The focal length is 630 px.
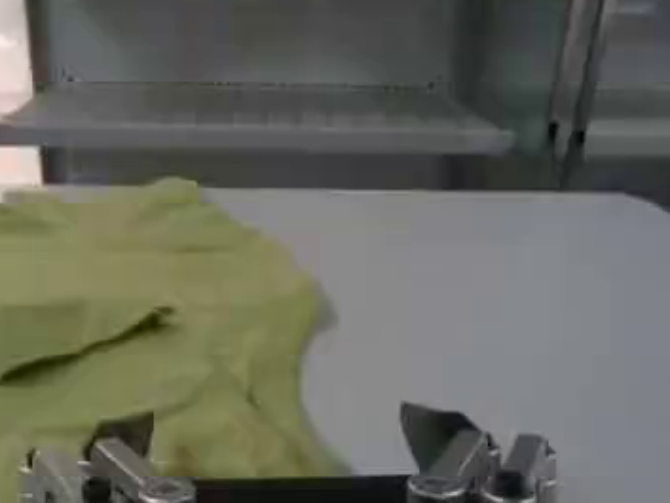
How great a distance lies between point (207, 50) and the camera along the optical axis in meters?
1.364

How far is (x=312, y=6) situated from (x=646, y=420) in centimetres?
123.6

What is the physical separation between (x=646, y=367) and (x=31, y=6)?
4.522ft

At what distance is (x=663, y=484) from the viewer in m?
0.239

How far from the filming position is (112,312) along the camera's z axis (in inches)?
12.46

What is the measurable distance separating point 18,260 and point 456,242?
29.8cm

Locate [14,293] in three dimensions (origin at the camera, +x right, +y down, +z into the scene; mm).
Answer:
(-185, 24, 344)

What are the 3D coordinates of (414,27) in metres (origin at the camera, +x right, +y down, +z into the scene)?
(0.163, -0.472, 1.388)

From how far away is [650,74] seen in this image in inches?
54.11

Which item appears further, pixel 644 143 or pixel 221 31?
pixel 221 31

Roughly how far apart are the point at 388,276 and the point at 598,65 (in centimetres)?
73.6

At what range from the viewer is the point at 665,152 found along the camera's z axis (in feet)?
3.805

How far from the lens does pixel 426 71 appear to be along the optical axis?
142.6cm

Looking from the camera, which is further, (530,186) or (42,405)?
(530,186)

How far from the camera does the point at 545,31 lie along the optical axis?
41.01 inches

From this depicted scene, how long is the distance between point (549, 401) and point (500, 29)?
3.692 feet

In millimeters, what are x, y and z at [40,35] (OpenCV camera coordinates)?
(-632, -464, 1312)

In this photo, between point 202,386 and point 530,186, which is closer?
point 202,386

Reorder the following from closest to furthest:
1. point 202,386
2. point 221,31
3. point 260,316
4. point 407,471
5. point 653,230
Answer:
point 407,471
point 202,386
point 260,316
point 653,230
point 221,31

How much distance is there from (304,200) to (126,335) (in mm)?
251

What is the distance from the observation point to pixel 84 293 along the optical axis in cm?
35.0

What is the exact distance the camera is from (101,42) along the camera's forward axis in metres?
1.335

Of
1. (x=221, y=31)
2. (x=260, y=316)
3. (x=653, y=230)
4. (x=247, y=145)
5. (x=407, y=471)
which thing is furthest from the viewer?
(x=221, y=31)
